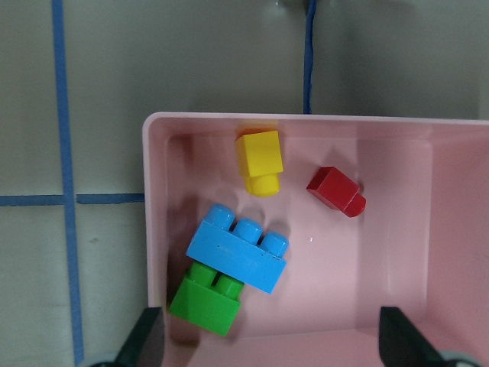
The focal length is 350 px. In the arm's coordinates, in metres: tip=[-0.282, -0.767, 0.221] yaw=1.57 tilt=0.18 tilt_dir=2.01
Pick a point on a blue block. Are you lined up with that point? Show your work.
Blue block: at (234, 252)
Going straight down, the gripper lands at: (229, 238)
Gap right in the picture ~ 0.005 m
Gap up in the picture ~ -0.015 m
Picture right, in the arm's axes = (cos(yaw), sin(yaw)) = (cos(1.57), sin(1.57)) = (0.001, 1.000)
Picture up, in the arm's axes = (-sin(yaw), cos(yaw)) = (-1.000, 0.001)
Move = gap right * picture right + gap up * picture up = 0.005 * (0.001, 1.000) + (-0.015) * (-1.000, 0.001) = (0.015, 0.005) m
Goal = tip + move = (-0.282, -0.767) + (0.015, 0.005) = (-0.267, -0.762) m
Distance to move = sqrt(0.015**2 + 0.005**2) = 0.016 m
Lined up (within 0.02 m)? 0.016 < 0.02, so yes
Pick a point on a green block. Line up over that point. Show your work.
Green block: at (206, 301)
Going straight down, the gripper lands at: (229, 238)
Gap right in the picture ~ -0.024 m
Gap up in the picture ~ -0.062 m
Picture right, in the arm's axes = (cos(yaw), sin(yaw)) = (cos(1.57), sin(1.57)) = (0.001, 1.000)
Picture up, in the arm's axes = (-sin(yaw), cos(yaw)) = (-1.000, 0.001)
Move = gap right * picture right + gap up * picture up = -0.024 * (0.001, 1.000) + (-0.062) * (-1.000, 0.001) = (0.062, -0.024) m
Goal = tip + move = (-0.282, -0.767) + (0.062, -0.024) = (-0.220, -0.791) m
Distance to move = sqrt(0.062**2 + (-0.024)**2) = 0.066 m
Already lined up (within 0.02 m)? 0.066 >= 0.02, so no
